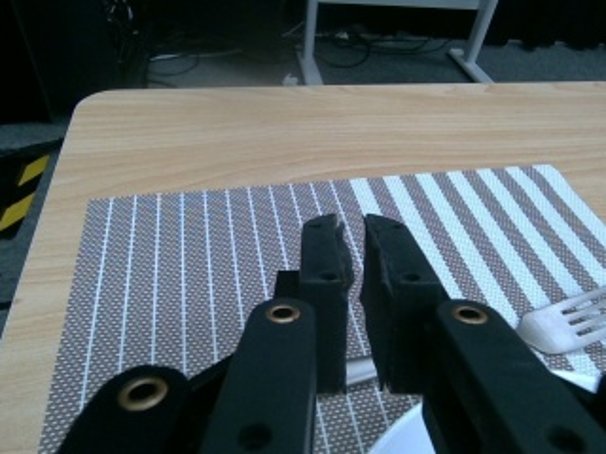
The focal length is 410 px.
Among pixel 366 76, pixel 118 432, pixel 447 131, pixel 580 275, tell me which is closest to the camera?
pixel 118 432

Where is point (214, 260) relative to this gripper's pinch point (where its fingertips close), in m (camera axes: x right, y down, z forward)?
(-0.057, 0.009, 0.096)

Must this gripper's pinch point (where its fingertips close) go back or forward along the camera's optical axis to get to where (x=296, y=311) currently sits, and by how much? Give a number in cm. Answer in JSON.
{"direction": "back", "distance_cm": 4.0}

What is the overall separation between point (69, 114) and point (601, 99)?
1.321 m

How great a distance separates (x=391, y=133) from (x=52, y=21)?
3.681 feet

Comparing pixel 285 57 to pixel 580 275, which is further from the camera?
pixel 285 57

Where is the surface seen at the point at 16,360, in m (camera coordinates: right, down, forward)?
(-0.117, 0.054, 0.168)

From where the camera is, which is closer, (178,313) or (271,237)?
(178,313)

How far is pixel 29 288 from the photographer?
0.627 ft

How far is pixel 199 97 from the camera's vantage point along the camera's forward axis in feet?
1.022

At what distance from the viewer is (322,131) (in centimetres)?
29.3

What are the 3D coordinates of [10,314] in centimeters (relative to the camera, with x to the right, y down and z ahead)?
(-12.8, 3.9, 18.2)

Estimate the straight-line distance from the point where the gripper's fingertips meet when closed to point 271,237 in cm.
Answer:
11.3

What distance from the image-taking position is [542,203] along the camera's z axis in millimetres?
258

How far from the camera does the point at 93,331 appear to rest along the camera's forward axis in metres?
0.178

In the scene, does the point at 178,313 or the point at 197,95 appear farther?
the point at 197,95

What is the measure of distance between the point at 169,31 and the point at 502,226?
178.7 centimetres

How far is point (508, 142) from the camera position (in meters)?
0.302

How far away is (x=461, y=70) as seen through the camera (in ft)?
5.836

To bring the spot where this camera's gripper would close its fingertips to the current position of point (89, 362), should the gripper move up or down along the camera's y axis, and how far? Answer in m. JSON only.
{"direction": "down", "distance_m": 0.048}

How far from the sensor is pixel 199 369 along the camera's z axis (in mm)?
170

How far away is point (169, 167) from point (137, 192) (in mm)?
27

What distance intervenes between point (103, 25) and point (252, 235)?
1.144m

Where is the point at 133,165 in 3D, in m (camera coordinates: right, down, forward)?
(-0.103, -0.038, 0.253)

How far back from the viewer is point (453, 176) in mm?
269

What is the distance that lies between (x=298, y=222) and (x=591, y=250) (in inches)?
6.73

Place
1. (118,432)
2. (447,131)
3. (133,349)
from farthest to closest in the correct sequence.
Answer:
(447,131), (133,349), (118,432)
